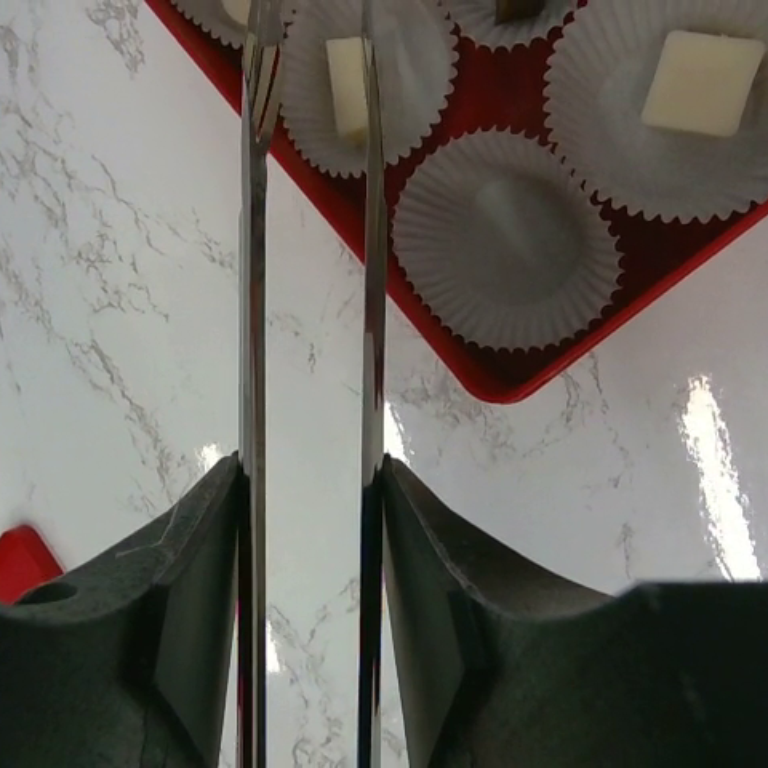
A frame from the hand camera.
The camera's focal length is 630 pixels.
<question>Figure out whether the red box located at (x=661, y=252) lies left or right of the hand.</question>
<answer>I'd say right.</answer>
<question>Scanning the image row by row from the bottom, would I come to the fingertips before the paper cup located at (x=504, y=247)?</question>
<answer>Yes.</answer>
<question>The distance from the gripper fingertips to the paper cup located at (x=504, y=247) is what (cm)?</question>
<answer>Close to 13.0 cm.</answer>
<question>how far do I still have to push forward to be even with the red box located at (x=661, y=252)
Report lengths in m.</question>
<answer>0.077 m ahead.</answer>
